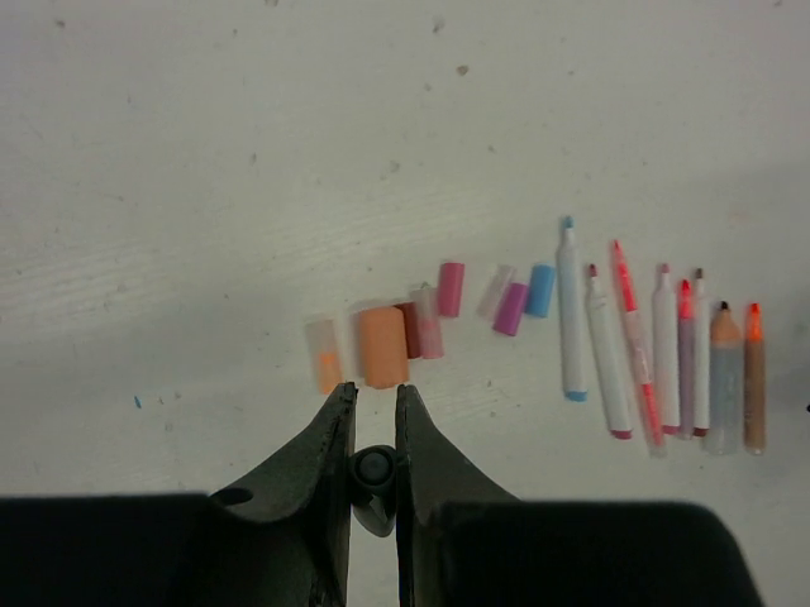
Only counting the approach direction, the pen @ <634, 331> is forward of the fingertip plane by 114 mm.
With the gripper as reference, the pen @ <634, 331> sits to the right.
